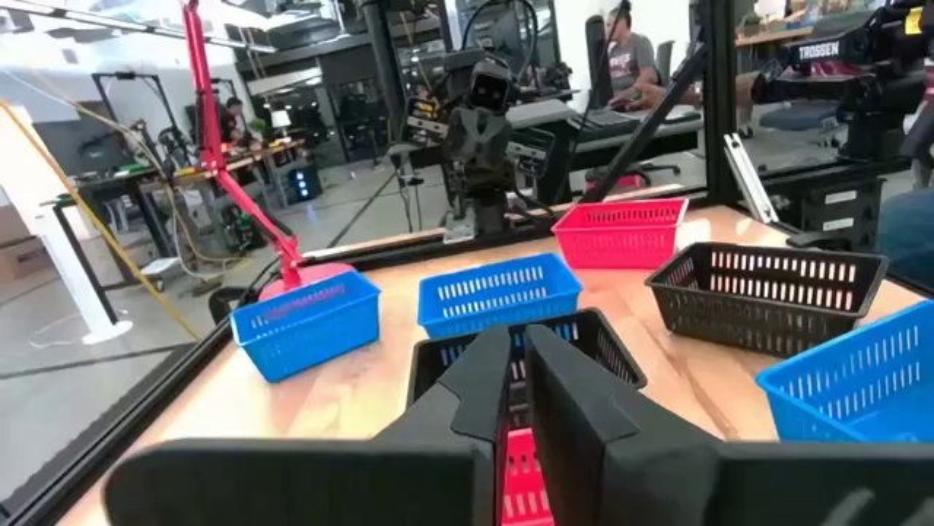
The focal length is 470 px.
**Do we move right or left to line up with the blue basket @ (315, 322)?
a) left b) right**
a) left

**How far the fingers are from the black basket @ (721, 279)?
a) 27cm b) 43cm**
b) 43cm

**tcp to the blue basket @ (315, 322) along the approach axis, how far
a) 16cm b) 34cm**
b) 34cm

